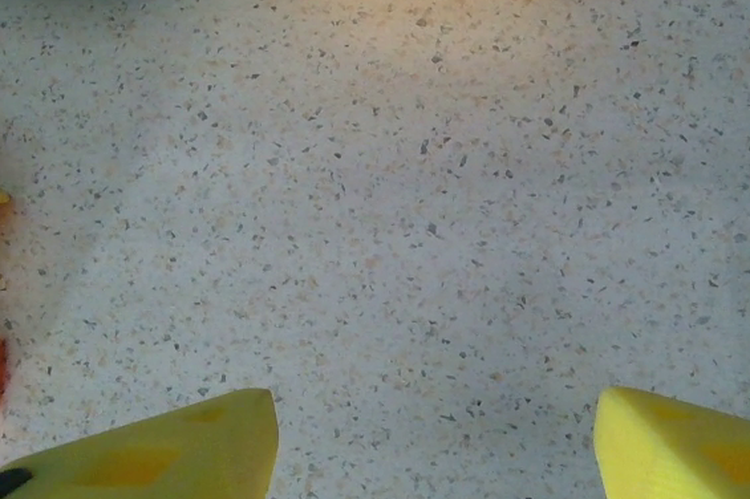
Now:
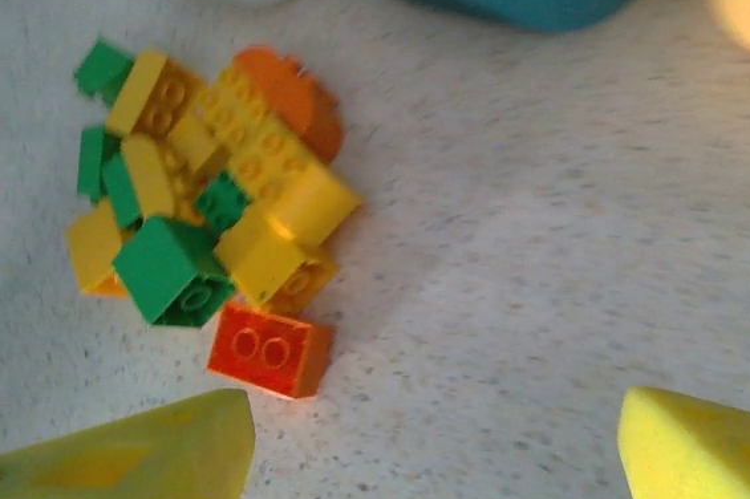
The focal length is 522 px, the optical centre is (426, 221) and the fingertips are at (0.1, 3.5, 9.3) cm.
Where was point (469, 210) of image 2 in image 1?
[113, 180]
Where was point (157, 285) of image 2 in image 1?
out of view
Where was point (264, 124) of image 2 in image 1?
out of view
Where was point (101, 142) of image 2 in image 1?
out of view
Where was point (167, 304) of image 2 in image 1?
out of view
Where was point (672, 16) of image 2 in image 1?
out of view
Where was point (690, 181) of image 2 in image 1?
[301, 94]
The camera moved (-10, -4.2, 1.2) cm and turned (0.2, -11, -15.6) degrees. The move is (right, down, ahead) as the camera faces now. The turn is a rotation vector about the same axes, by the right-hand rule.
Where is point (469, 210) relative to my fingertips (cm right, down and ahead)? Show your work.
In image 1: (113, 180)
Lens distortion: small
With the camera's turn undone = (113, 180) rotated by (-0.2, 11, 15.6) degrees = (255, 122)
Shift in x = 255 - 469 = -214 px
Pixels from centre = 255 - 426 = -171 px
Depth = (focal length × move right - pixels from centre × move ahead) / shift = (522 × (-10) - (-171) × 1.2) / (-214) = (-5220 - (-205.2)) / (-214) = -5014.8 / (-214) = 23.4 cm
Right of the camera = (x - centre x) × depth / focal length = (469 - 426) × 23.4 / 522 = 1.9 cm
Down from the camera = (y - centre y) × depth / focal length = (210 - 221) × 23.4 / 522 = -0.5 cm
From the fingertips = (right, down, depth) - fingertips = (1.9, -0.5, 23.4) - (0.1, 3.5, 9.3) = (1.8, -4.0, 14.1) cm
Would closing now pinch that exact spot? no
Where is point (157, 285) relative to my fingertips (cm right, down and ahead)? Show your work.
In image 1: out of view, so can't triangulate
Depth by eye ≈ 21.4 cm
Right of the camera ≈ -11.2 cm
Down from the camera ≈ 2.7 cm
From the fingertips = (right, down, depth) - fingertips = (-11.2, 2.7, 21.4) - (0.1, 3.5, 9.3) = (-11.3, -0.8, 12.1) cm
Would closing now pinch that exact spot? no
